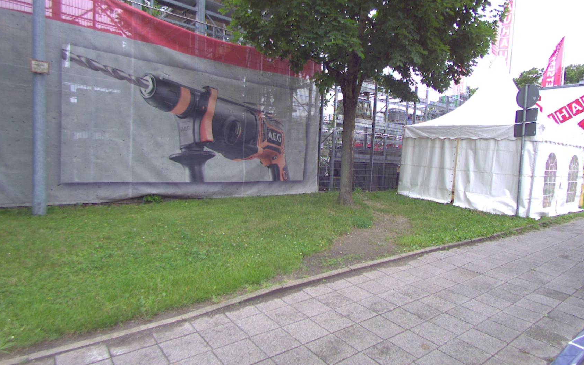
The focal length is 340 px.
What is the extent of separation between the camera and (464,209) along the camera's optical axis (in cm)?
880

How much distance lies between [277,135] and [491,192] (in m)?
6.03

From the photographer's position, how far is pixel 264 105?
9279mm

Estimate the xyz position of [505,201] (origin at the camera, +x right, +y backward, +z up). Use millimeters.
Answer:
(5635, -8914, -479)

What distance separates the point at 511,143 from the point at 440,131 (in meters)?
2.05

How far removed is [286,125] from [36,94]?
5.63 m

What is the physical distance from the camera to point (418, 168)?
11110 mm

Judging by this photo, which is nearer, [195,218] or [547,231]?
[195,218]

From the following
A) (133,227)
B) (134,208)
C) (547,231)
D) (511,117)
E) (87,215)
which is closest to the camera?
(133,227)

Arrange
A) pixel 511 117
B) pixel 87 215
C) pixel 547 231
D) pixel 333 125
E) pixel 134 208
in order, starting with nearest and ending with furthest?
pixel 87 215 → pixel 134 208 → pixel 547 231 → pixel 511 117 → pixel 333 125

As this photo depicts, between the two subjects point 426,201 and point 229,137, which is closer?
point 229,137

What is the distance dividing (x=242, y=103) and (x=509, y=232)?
22.0ft

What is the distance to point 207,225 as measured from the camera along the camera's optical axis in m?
5.70

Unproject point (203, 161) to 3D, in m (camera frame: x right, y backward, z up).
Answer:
(-2.12, -8.35, 0.48)

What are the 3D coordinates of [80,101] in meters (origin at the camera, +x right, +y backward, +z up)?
(-4.11, -6.79, 1.53)

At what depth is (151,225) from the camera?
5.48 metres

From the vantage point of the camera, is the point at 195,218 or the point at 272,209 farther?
the point at 272,209

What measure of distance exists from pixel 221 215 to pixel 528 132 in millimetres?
7703

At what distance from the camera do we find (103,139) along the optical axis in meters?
7.10

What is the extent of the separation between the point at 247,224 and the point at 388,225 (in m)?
2.89

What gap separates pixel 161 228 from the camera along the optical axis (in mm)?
5411

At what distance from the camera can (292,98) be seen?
384 inches

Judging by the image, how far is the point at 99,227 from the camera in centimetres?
523
